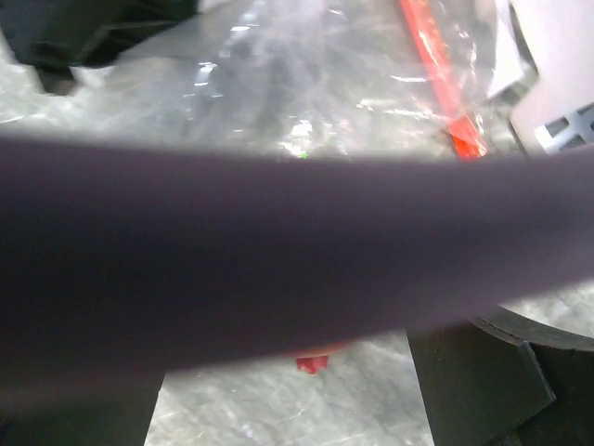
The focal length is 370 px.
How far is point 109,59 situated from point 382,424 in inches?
8.60

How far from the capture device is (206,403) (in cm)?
19.8

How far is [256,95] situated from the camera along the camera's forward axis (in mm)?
205

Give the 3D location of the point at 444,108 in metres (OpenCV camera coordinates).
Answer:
(0.078, -0.063, 0.204)

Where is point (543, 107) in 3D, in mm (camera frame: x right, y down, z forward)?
(107, -51, 162)

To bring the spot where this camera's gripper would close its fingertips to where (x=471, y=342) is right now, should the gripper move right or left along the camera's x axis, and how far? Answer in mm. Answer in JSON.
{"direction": "right", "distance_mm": 43}

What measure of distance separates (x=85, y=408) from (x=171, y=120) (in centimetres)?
16.1

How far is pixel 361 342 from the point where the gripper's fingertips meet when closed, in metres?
0.08

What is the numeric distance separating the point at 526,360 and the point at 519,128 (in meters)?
0.16

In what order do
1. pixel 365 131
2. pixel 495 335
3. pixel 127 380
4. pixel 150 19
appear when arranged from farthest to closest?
pixel 365 131 → pixel 150 19 → pixel 127 380 → pixel 495 335

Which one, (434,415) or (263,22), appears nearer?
(434,415)

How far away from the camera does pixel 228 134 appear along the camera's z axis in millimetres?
205

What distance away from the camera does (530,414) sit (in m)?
0.06

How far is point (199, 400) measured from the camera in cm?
19.8

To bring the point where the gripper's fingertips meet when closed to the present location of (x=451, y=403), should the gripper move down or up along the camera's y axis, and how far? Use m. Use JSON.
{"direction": "down", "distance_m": 0.029}

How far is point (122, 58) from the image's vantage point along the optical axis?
15.3 cm

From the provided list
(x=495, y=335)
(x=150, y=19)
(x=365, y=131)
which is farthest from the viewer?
(x=365, y=131)

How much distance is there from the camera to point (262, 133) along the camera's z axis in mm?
204

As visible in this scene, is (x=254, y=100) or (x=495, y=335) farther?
(x=254, y=100)

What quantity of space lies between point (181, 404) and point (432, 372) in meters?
0.15

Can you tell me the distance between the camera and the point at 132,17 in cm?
13.3

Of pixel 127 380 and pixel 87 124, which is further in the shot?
pixel 87 124

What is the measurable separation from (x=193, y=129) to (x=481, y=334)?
179mm

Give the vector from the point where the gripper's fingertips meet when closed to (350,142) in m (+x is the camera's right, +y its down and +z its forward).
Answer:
(0.031, -0.062, 0.054)

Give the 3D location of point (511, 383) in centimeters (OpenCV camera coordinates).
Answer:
(3.8, 3.0, 6.6)

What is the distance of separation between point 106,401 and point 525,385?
9.3cm

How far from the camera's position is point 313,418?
0.646ft
